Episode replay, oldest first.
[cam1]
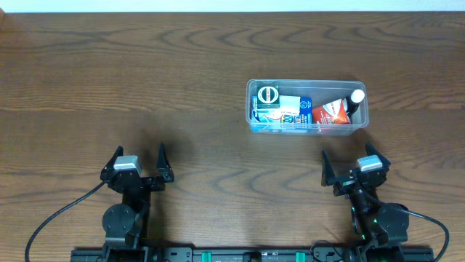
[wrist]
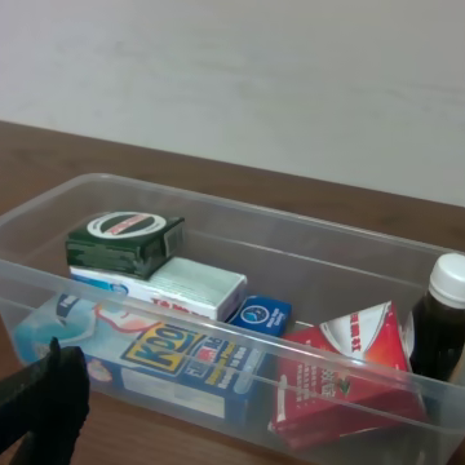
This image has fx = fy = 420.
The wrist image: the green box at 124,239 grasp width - 74 mm
